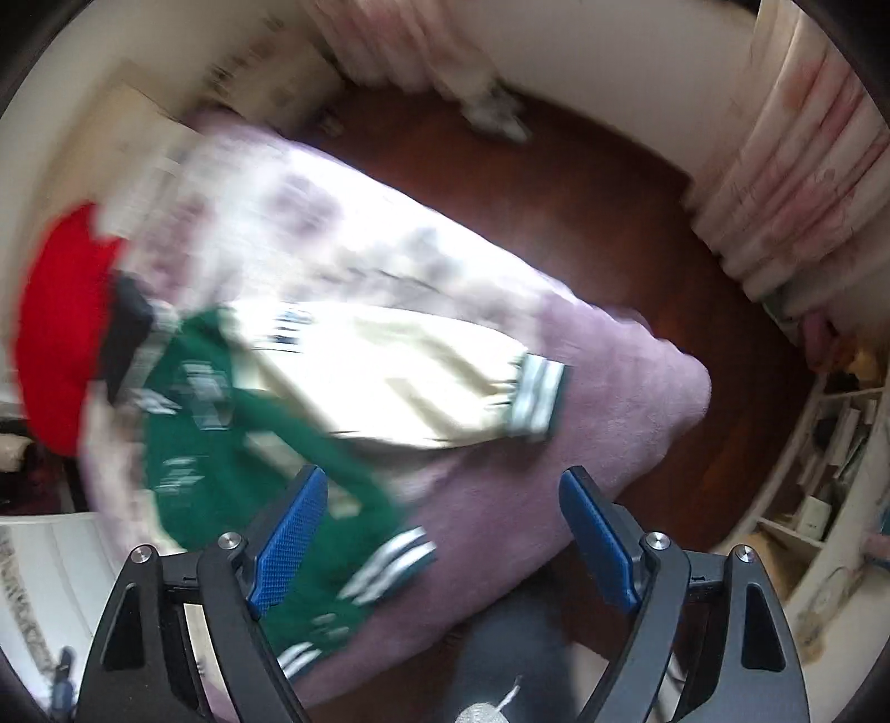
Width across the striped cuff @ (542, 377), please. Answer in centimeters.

5.0 cm.

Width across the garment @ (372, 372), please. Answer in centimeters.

17.9 cm.

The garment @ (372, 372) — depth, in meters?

0.452 m.

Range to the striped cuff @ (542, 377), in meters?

0.379 m.

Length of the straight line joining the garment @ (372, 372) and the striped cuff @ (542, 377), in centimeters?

22.1 cm.

